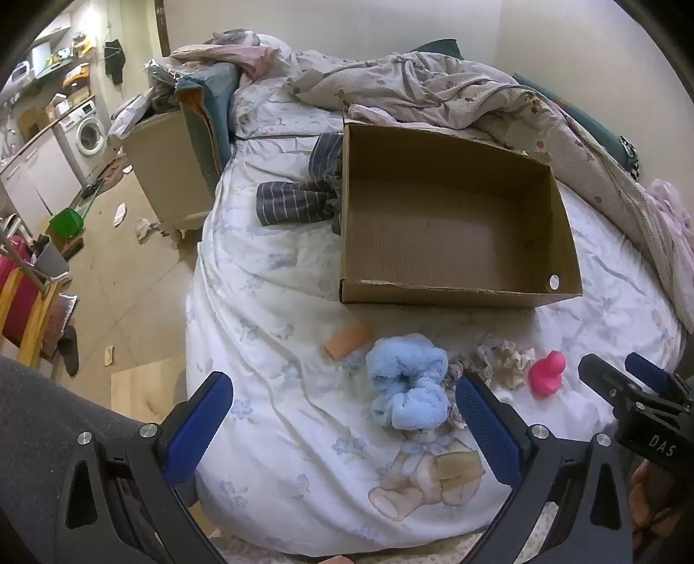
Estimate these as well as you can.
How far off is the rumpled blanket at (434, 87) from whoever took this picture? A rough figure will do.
The rumpled blanket at (434, 87) appears at a camera distance of 607 mm.
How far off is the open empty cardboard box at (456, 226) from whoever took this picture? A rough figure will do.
The open empty cardboard box at (456, 226) appears at a camera distance of 335 mm.
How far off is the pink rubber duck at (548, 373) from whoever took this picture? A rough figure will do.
The pink rubber duck at (548, 373) appears at a camera distance of 230 mm.
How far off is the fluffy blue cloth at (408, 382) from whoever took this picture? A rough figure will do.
The fluffy blue cloth at (408, 382) appears at a camera distance of 219 mm.
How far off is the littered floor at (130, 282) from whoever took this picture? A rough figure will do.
The littered floor at (130, 282) appears at a camera distance of 891 mm.
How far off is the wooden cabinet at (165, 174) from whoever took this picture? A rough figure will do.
The wooden cabinet at (165, 174) appears at a camera distance of 679 mm.
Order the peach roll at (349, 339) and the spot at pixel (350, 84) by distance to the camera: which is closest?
Comparing how far the peach roll at (349, 339) and the spot at pixel (350, 84) are from the camera, the nearer is the peach roll at (349, 339).
